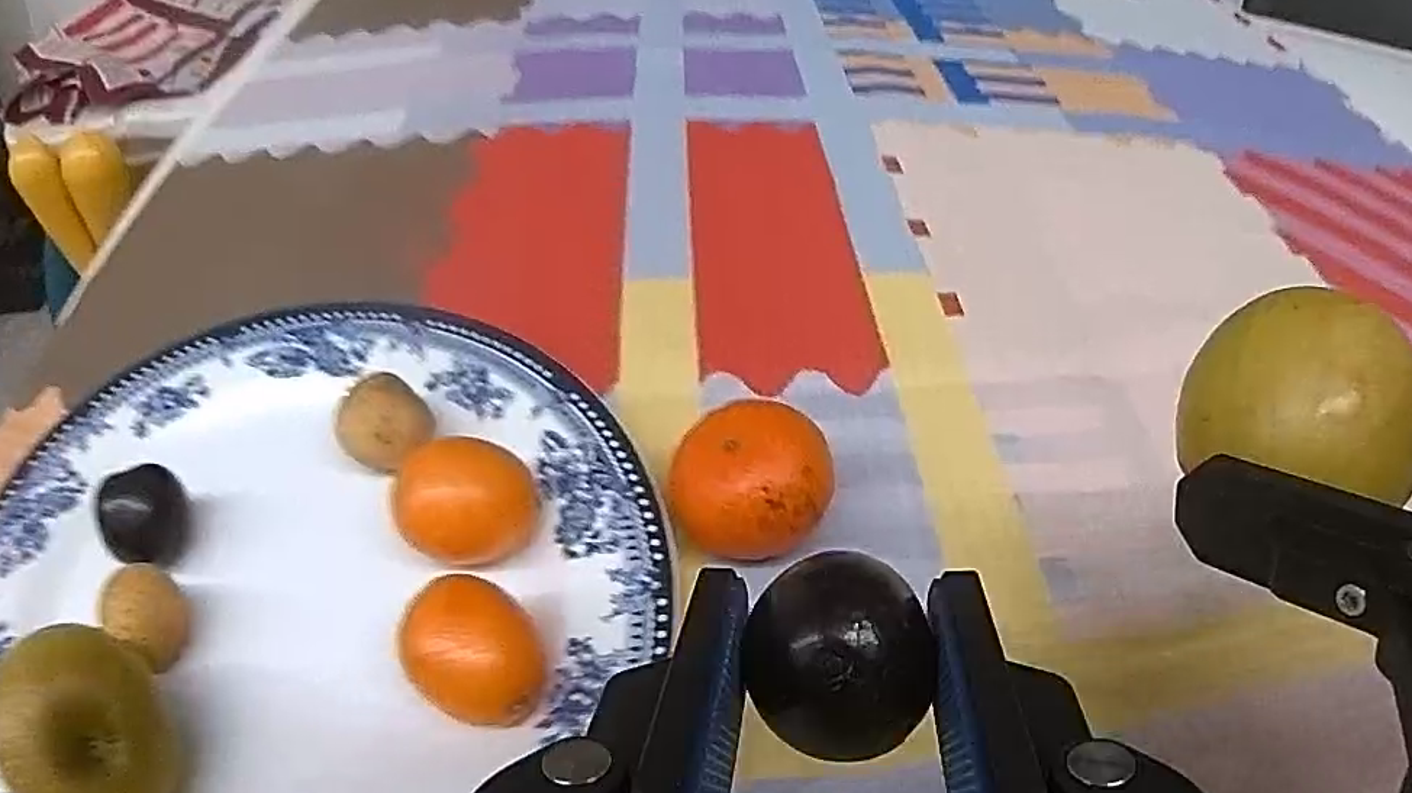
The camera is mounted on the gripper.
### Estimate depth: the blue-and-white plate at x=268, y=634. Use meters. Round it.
0.18 m.

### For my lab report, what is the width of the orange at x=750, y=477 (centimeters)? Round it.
4 cm.

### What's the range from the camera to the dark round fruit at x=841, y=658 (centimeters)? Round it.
10 cm.

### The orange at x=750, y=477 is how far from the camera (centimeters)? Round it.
21 cm.

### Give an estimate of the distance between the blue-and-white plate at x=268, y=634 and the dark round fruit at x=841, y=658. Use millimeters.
166 mm.

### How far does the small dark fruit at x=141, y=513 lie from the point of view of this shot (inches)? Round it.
7 in.

